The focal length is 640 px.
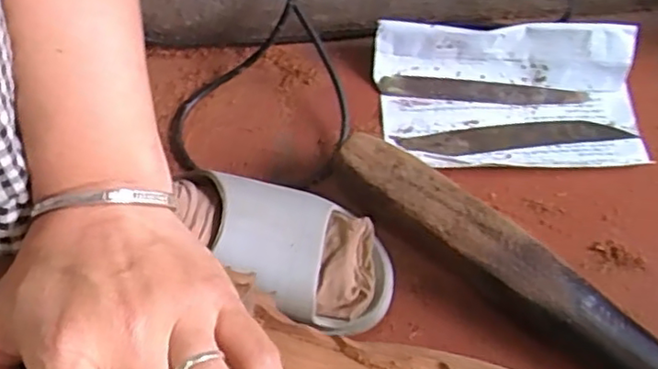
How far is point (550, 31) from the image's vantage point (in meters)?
0.538

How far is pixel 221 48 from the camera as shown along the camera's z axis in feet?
1.890

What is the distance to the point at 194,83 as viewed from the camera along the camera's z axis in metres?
0.558

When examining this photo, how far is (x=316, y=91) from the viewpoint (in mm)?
556

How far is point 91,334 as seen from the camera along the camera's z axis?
0.673 ft

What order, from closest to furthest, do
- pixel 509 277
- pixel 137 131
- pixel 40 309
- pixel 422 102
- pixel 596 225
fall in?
pixel 40 309 < pixel 137 131 < pixel 509 277 < pixel 596 225 < pixel 422 102

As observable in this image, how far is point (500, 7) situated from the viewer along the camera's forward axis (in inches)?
23.06

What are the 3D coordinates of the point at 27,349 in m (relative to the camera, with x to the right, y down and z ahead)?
(-0.098, 0.054, 0.207)

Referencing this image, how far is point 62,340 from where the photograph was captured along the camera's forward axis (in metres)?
0.201

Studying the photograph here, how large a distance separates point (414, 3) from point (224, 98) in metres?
0.192

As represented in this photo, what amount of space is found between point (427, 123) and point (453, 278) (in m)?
0.139

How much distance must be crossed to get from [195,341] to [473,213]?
0.276 metres

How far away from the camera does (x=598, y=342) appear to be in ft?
1.373

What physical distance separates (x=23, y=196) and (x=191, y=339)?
0.331 ft

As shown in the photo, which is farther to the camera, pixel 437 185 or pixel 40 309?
pixel 437 185

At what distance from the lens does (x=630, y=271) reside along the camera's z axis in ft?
1.568

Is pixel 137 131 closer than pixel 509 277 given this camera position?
Yes

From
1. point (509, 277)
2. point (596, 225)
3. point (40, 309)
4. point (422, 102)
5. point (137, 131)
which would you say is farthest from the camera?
point (422, 102)

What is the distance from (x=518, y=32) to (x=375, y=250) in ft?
0.762

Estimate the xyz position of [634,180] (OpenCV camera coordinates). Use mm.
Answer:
(247, -3, 513)

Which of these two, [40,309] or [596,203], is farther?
[596,203]

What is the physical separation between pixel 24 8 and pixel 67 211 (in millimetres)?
76

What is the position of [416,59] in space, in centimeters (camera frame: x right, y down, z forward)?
(7.6, -10.9, 55.3)
